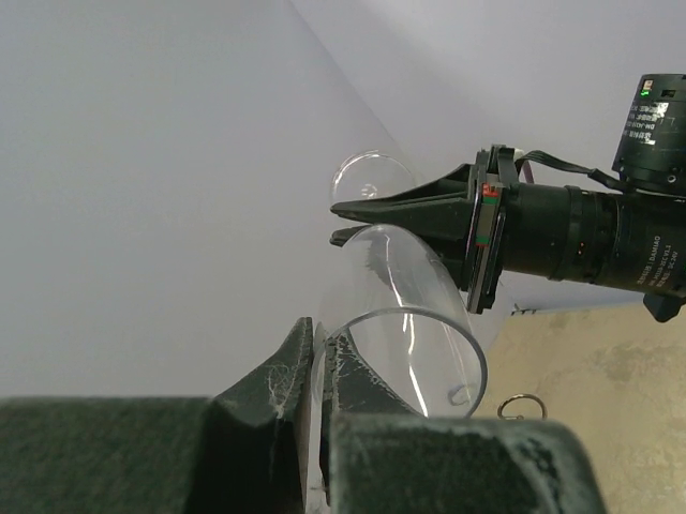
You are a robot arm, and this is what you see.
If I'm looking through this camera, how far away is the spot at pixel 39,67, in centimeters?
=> 56.9
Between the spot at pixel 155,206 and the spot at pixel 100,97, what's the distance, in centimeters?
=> 17.4
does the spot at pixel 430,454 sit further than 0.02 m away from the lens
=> Yes
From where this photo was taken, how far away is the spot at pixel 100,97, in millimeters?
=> 606
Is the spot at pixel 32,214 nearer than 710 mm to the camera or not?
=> Yes
